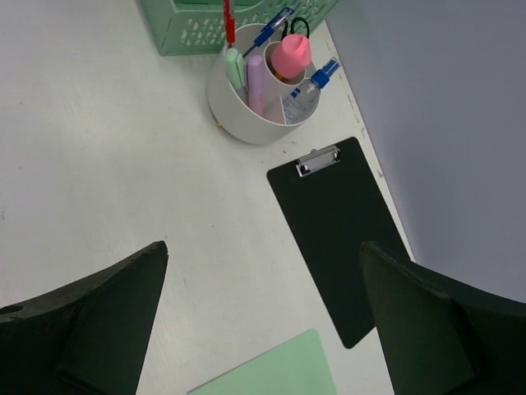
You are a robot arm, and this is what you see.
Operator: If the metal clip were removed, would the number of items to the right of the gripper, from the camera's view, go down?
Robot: Yes
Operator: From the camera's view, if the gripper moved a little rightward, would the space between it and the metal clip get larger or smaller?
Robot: Smaller
